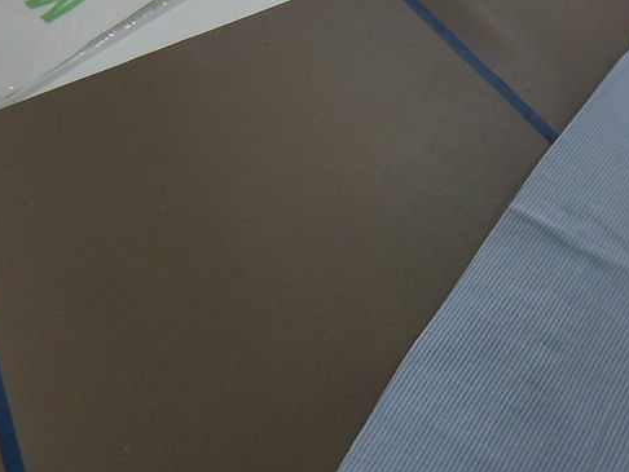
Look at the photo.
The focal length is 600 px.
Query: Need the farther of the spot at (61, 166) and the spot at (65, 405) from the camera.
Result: I'd go with the spot at (61, 166).
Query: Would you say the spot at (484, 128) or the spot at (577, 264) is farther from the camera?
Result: The spot at (484, 128) sits farther back.
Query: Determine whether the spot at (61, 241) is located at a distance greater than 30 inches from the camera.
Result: No.
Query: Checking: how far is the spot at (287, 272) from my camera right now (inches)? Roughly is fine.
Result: Depth: 15 inches.
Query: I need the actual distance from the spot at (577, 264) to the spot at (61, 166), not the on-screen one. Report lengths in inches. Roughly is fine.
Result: Roughly 14 inches in a straight line.
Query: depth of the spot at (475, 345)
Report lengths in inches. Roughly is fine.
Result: Roughly 14 inches.
